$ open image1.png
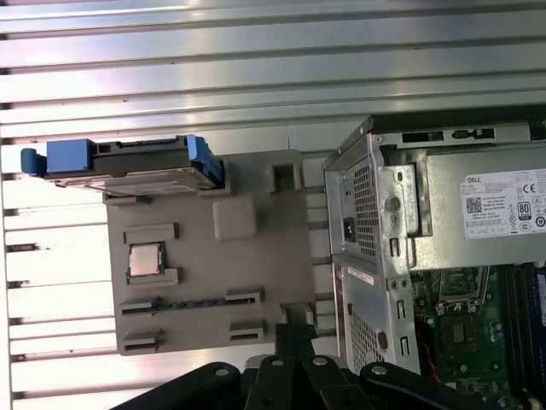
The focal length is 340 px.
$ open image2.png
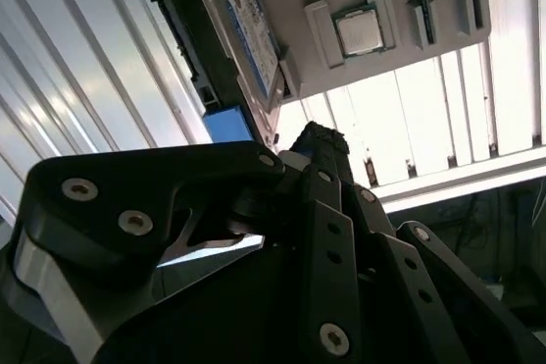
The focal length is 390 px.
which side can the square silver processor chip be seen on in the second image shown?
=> Right.
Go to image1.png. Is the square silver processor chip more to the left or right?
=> Left.
